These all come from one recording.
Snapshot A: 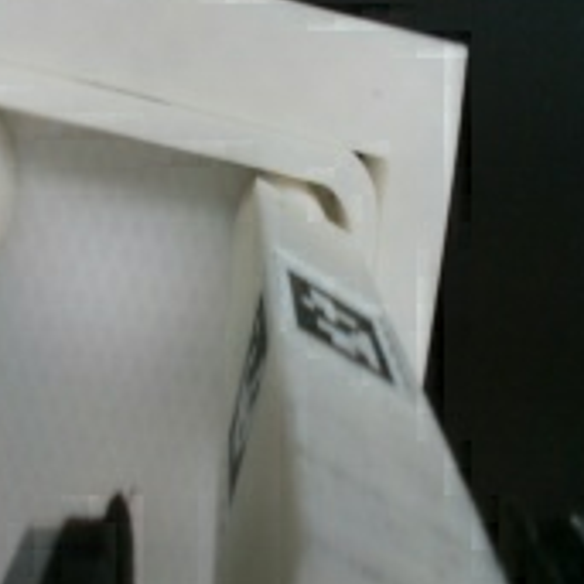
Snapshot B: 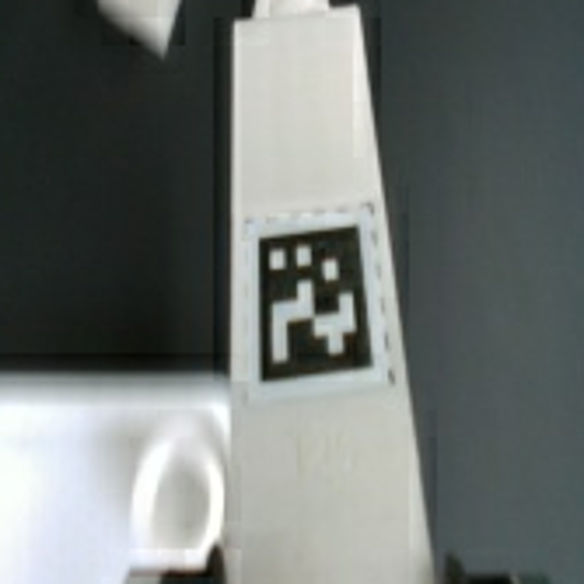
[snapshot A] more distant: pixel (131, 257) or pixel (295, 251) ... pixel (131, 257)
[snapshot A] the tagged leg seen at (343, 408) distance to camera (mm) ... 84
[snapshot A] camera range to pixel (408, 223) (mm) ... 167
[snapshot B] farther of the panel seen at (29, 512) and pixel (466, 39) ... pixel (466, 39)
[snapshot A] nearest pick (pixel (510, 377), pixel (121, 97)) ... pixel (121, 97)
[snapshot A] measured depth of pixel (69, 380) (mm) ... 187
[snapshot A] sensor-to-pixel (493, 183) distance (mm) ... 198
